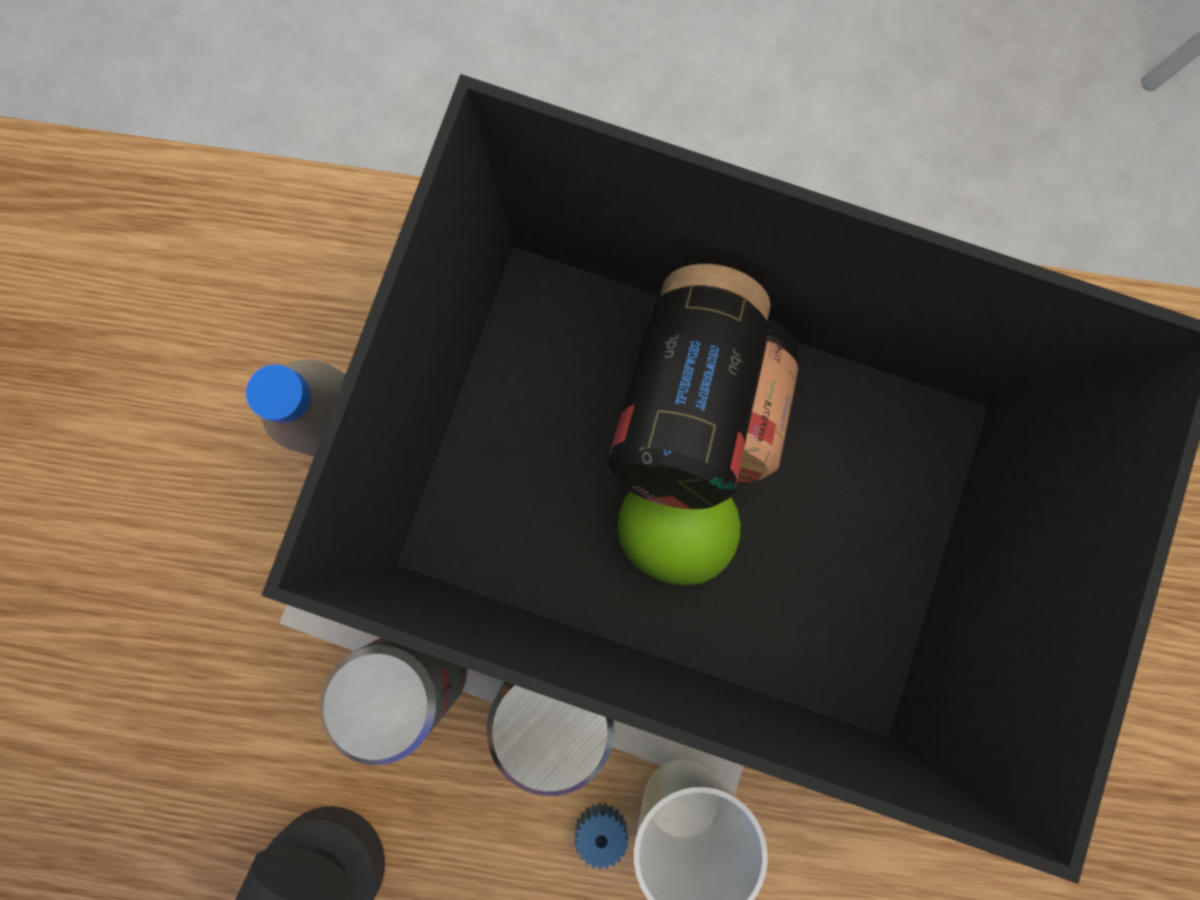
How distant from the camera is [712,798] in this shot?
1.836 feet

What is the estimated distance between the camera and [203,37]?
1260mm

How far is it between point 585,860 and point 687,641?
0.160m

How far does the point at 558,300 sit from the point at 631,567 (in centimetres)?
20.3

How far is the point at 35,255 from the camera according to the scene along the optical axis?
1.969 ft

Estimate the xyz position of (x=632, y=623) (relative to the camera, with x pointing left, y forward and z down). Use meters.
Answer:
(-0.023, 0.572, 0.124)

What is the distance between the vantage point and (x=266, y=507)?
583 millimetres

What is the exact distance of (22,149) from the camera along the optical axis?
608mm

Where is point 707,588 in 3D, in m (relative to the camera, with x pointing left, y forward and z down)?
(-0.077, 0.575, 0.099)

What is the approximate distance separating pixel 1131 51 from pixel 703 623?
127.7 cm

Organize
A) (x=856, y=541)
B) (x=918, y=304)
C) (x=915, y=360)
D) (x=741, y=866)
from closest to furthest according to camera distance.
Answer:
1. (x=918, y=304)
2. (x=741, y=866)
3. (x=915, y=360)
4. (x=856, y=541)

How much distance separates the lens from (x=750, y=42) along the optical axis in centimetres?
126.4

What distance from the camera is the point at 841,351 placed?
1.895 ft

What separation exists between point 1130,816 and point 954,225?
919mm

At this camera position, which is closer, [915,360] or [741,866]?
[741,866]

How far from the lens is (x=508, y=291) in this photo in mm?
595

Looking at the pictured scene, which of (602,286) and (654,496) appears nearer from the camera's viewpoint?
(654,496)
